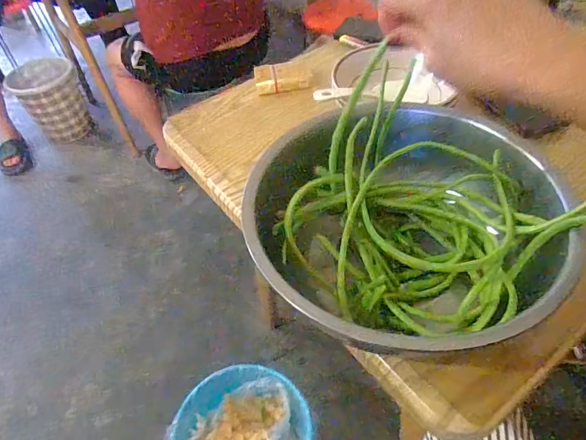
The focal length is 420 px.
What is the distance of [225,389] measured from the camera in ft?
2.723

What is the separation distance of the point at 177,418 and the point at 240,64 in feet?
3.515

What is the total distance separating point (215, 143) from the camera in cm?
62.1

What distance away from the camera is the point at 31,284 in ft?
4.834

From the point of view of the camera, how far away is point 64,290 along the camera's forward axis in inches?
56.19

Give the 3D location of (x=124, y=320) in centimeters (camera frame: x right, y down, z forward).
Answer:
(-52.5, 31.3, 130.7)

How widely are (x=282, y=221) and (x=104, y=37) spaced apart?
1403 mm

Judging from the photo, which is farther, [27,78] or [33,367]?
[27,78]

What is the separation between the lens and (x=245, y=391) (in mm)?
830

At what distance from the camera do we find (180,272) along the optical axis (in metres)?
1.362

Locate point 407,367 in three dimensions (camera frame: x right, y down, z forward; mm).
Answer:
(103, 132, 375)

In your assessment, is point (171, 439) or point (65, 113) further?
point (65, 113)

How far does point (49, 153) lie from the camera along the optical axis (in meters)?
1.807

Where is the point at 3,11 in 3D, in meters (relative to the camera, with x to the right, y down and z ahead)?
(-1.188, -0.854, 1.723)

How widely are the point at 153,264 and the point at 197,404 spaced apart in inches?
26.78

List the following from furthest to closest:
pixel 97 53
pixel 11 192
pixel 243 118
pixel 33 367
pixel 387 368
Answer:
pixel 11 192, pixel 97 53, pixel 33 367, pixel 243 118, pixel 387 368

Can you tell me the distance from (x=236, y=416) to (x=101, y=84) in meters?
1.296

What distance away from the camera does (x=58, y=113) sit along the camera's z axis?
1.742 metres

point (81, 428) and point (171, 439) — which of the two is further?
point (81, 428)

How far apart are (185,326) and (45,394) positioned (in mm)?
440

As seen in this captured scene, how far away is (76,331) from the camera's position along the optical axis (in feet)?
4.328

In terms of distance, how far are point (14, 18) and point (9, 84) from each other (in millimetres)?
400

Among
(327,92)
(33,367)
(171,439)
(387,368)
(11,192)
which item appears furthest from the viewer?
(11,192)
